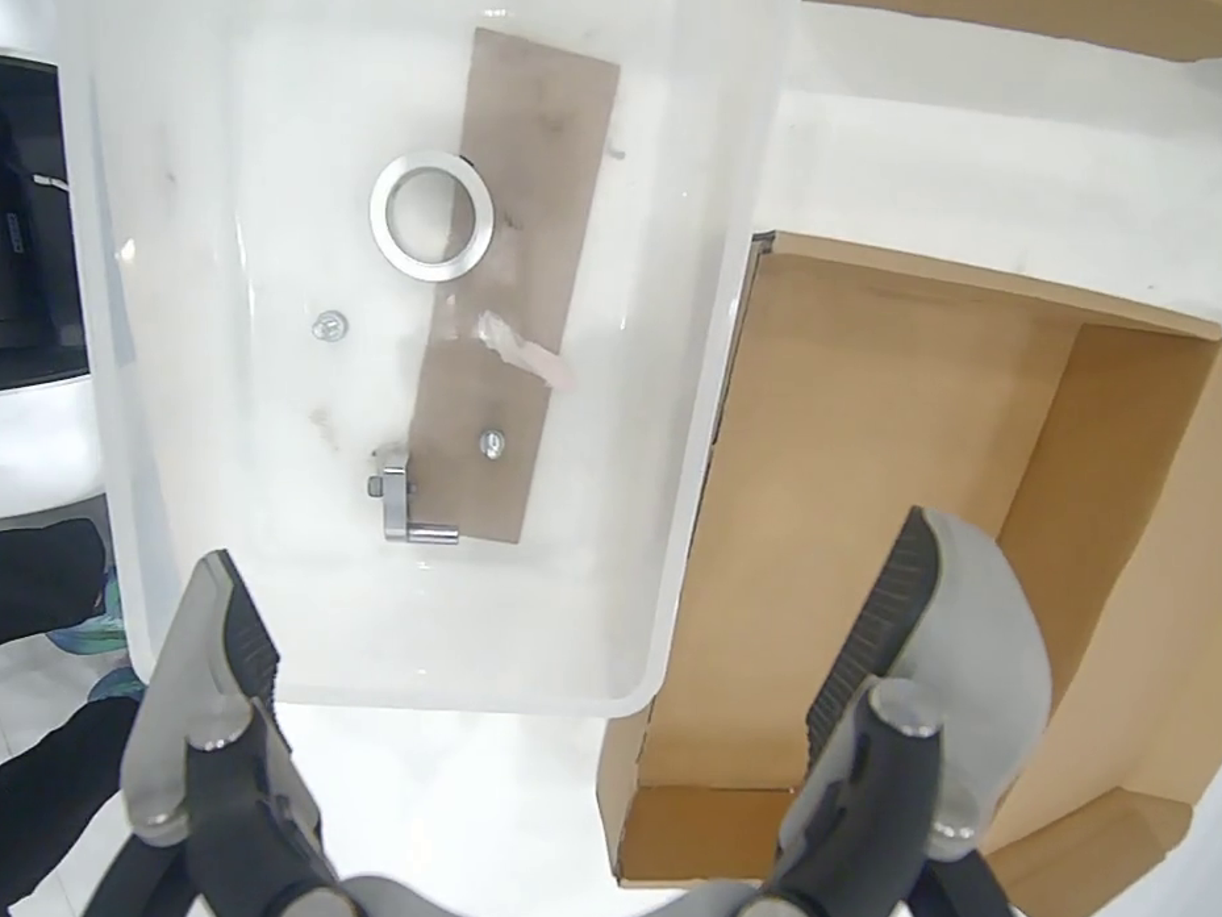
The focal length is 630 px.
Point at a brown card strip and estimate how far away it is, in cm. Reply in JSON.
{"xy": [521, 284], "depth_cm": 27.6}
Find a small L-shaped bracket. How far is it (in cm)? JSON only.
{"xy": [397, 505], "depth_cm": 28.2}
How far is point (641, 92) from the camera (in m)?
0.25
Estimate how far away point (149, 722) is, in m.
0.09
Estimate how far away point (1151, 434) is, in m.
0.28
